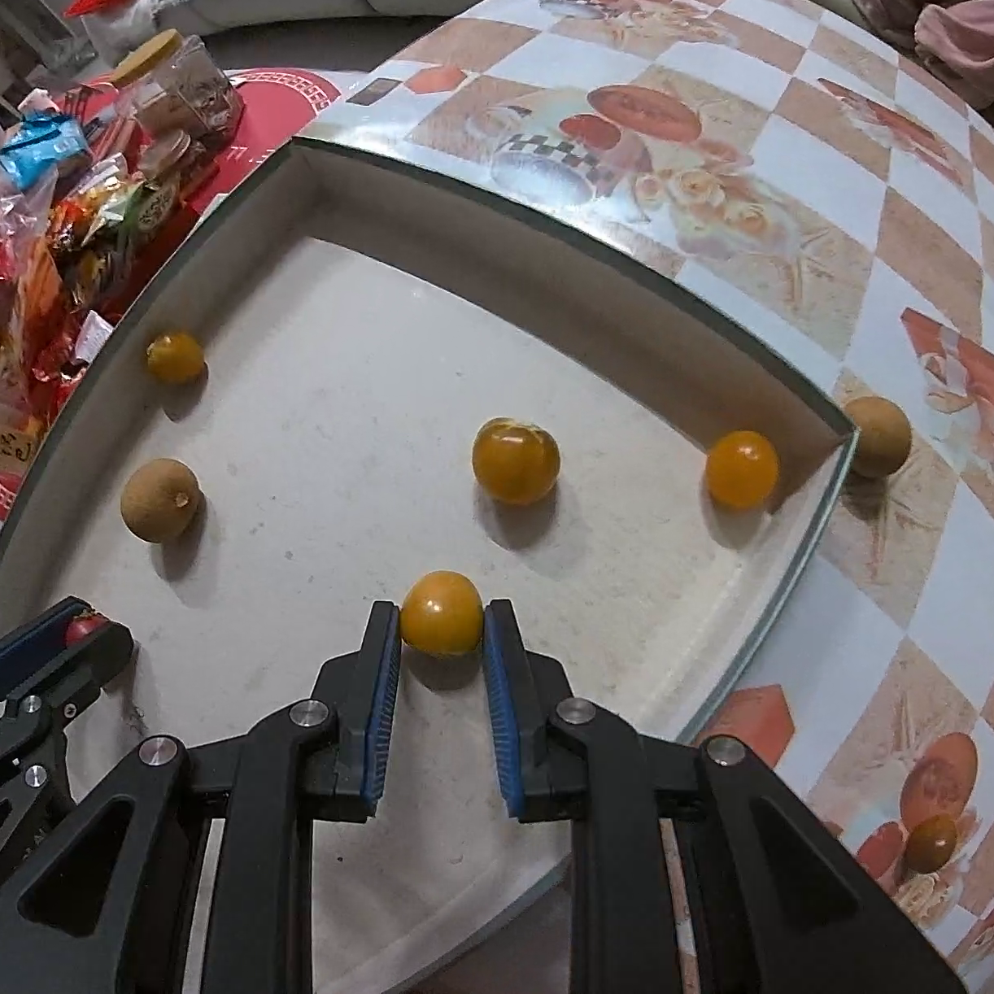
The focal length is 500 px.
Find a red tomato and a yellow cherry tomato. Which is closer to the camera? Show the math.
Red tomato: at (86, 621), depth ≈ 14.4 cm
Yellow cherry tomato: at (443, 606), depth ≈ 11.6 cm
Compare the depths: 11.6 < 14.4
Answer: yellow cherry tomato
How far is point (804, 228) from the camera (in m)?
0.135
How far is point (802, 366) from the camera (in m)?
0.128
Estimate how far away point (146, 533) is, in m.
0.142
